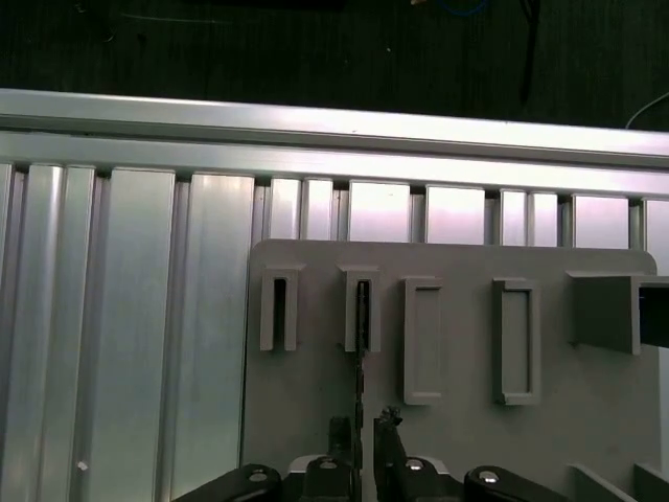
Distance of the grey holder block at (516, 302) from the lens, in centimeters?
about 19.6cm
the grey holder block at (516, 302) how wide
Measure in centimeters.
about 2.1cm
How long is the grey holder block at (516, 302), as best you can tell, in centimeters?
about 5.9cm
